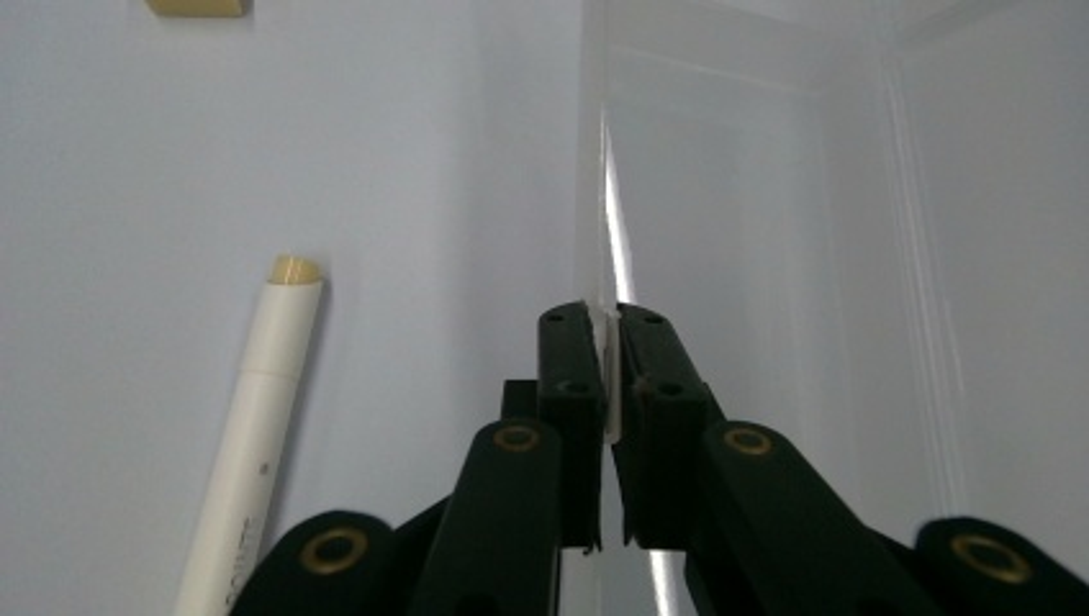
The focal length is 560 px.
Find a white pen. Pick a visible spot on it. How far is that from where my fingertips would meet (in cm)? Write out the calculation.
Where the fingertips would meet: pixel (587, 340), depth ≈ 11.2 cm
White pen: pixel (250, 445), depth ≈ 12.2 cm
Forward = object depth − fingertip depth = 12.2 − 11.2 = 1.0 cm
Right of the fingertips ≈ -7.3 cm
Down from the fingertips ≈ 2.4 cm
Total distance = √(forward² + right² + down²) = √(1.0² + (-7.3)² + 2.4²) = 7.7 cm
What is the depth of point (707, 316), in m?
0.104
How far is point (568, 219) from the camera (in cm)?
16.1
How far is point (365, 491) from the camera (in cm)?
13.3
